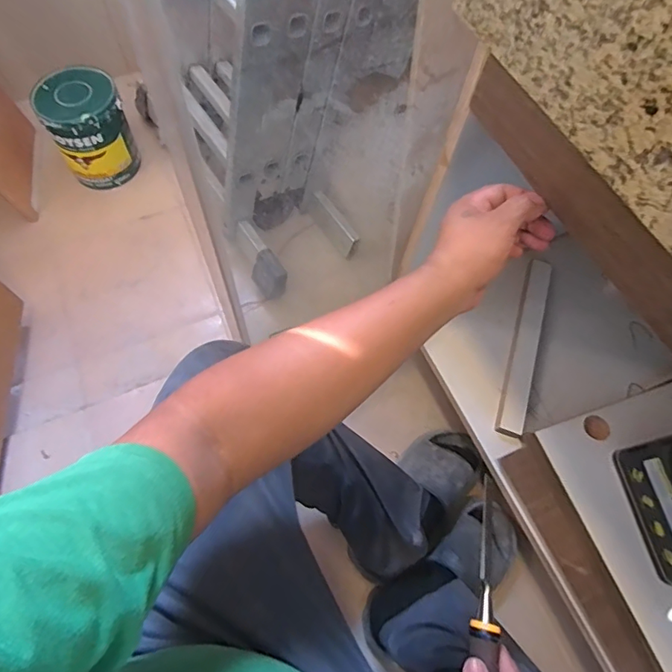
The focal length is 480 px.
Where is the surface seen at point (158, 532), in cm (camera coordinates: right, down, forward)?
(-9.9, 10.8, 26.5)

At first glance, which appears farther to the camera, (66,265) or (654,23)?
(66,265)

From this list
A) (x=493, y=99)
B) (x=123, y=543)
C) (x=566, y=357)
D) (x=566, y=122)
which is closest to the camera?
(x=123, y=543)

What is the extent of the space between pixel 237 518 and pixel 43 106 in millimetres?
981

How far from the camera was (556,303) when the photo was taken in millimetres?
869

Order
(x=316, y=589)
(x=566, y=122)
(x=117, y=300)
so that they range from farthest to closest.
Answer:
(x=117, y=300) → (x=316, y=589) → (x=566, y=122)

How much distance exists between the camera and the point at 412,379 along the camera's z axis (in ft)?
3.112

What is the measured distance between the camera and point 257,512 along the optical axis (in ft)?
1.569

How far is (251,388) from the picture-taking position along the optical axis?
350 millimetres

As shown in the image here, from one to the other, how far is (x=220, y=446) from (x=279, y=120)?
26.27 inches

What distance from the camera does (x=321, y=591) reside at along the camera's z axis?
19.04 inches

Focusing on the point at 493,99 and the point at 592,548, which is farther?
the point at 592,548

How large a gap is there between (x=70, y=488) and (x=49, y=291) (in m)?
0.961

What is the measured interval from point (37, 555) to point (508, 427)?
673 millimetres

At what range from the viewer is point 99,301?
104.4 centimetres

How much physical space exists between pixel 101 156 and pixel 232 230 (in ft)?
1.297

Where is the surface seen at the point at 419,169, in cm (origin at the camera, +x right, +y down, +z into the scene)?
(10.6, -22.0, 62.1)

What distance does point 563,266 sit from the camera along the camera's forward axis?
2.858 ft

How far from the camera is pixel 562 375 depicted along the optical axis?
831 mm

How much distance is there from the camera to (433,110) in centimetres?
53.6

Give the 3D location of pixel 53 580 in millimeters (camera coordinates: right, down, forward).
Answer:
(-127, 109, 212)

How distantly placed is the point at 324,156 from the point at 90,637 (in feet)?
3.063

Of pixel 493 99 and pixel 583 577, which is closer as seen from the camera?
pixel 493 99
